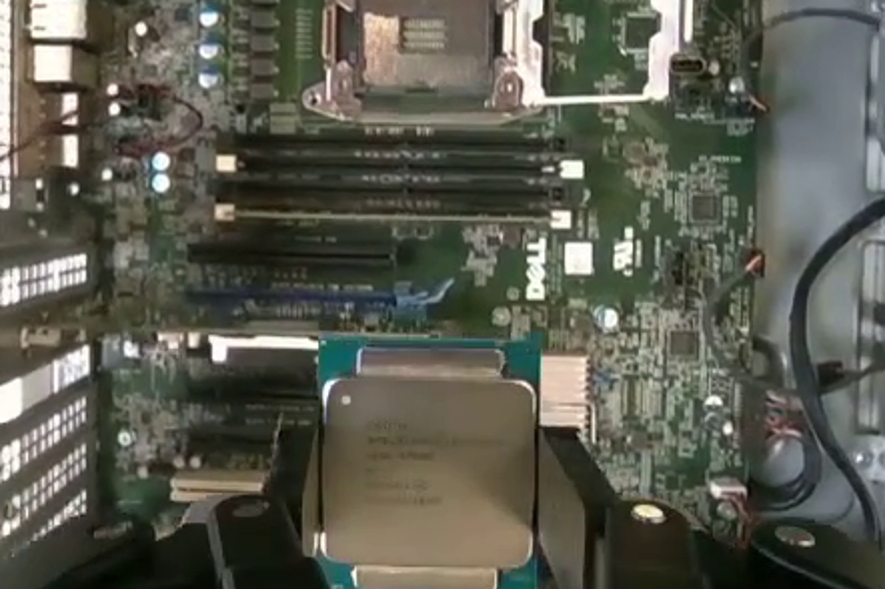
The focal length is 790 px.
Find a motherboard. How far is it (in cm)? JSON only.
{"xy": [431, 69], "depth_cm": 33.7}
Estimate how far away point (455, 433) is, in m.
0.158
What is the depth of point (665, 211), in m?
0.339
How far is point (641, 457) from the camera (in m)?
0.341
